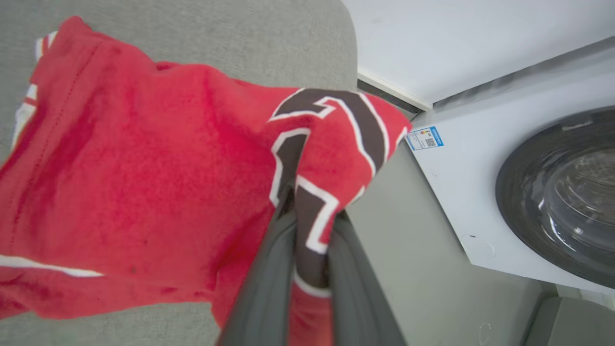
Q1. Find which of the garment at (144, 191) and the spot at pixel (401, 53) lies farther from the camera.
A1. spot at pixel (401, 53)

Q2. The spot at pixel (402, 80) is less than 920 mm from camera, true? Answer yes or no.
A2. Yes.

Q3. How far away does the spot at pixel (192, 165) sit from the point where this was shot (mm)? Leave out the unit.
A3. 144

Q4. I want to know how far the spot at pixel (435, 62) is from the garment at (144, 191). In mm, please. Leave out the unit.
A4. 696

Q5. How far does the camera sit from the spot at pixel (433, 13) (mm)? Leave out the unit.
A5. 468

Q6. From where this photo was taken, how far away is the spot at pixel (58, 150) (mm)? Leave out the unit.
A6. 119

Q7. Distance between the spot at pixel (402, 80) and the spot at pixel (121, 156) please
In mm, please. Leave out the unit.
A7. 719

